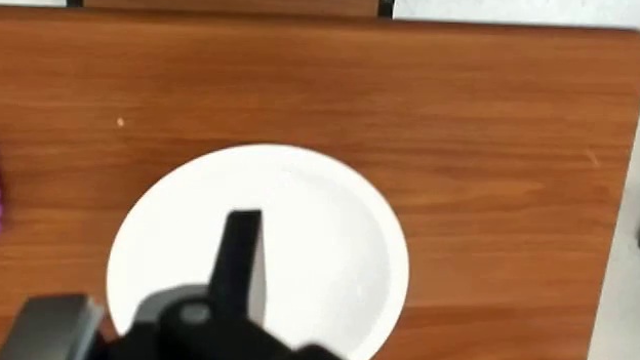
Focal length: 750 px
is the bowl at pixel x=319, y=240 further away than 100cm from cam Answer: No
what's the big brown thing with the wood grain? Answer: a wooden-looking table top
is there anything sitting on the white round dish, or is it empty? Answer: it looks empty, though the gripper blocks part of the view.
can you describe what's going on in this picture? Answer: a dark gripper is reaching in from the bottom, over a round white dish on a brown wood-grain table. the rest of the table is mostly clear, with a bit of something pinkish-purple peeking in at the left edge. some pale floor shows past the table's edges.
